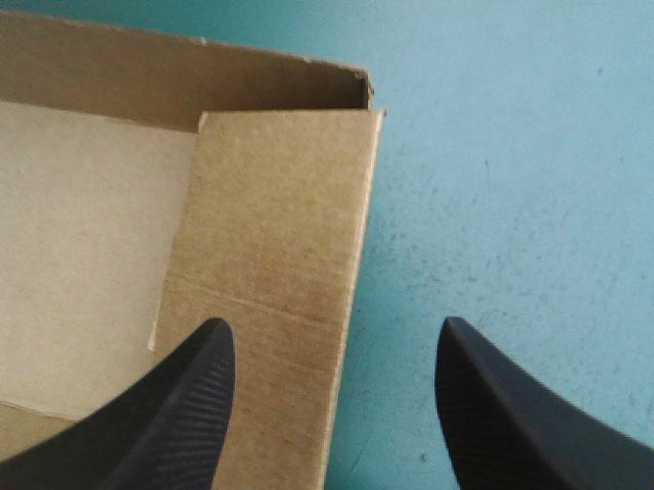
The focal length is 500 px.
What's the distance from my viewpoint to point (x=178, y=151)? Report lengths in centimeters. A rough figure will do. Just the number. 30
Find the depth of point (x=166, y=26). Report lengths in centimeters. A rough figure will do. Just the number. 32
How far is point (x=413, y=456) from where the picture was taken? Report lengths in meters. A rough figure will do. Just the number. 0.28
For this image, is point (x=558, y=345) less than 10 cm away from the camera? no
